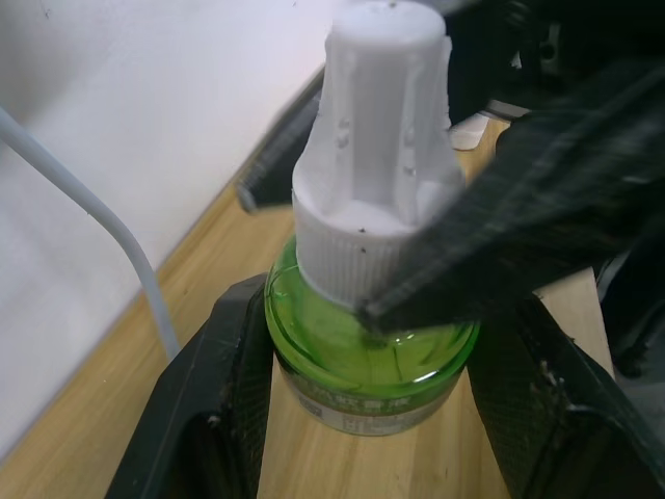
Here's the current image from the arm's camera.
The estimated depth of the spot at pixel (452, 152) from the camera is 6 centimetres.
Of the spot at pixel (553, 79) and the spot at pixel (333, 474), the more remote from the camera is the spot at pixel (333, 474).
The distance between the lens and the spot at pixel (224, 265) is 33 centimetres.
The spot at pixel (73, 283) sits 23 centimetres from the camera.
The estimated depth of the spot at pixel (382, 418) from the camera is 7 centimetres.
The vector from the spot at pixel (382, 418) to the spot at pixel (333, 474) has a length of 18 centimetres.
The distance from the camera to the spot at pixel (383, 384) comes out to 7 centimetres.
